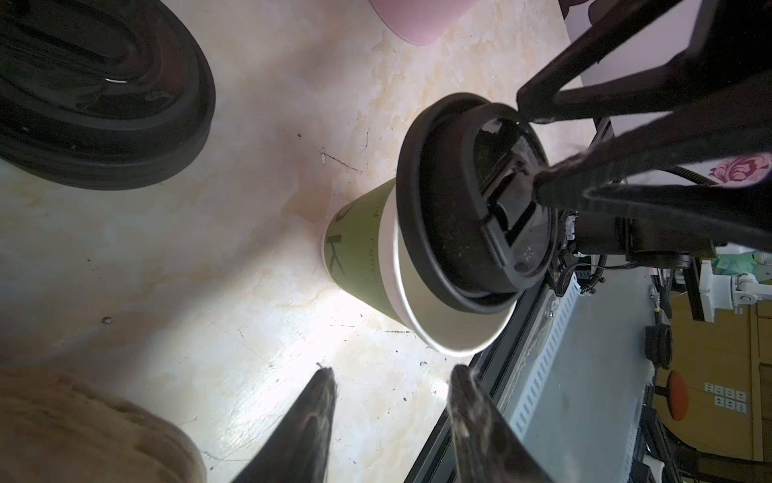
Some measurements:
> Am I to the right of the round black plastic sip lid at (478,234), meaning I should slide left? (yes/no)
No
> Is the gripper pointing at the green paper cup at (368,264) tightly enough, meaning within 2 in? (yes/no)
Yes
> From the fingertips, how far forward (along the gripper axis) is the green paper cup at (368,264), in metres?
0.040 m
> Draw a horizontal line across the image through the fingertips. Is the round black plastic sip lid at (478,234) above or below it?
Above
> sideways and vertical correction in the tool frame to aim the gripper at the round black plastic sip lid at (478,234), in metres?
Right 0.029 m, then up 0.048 m
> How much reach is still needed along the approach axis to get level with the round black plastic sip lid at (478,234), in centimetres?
1.5 cm
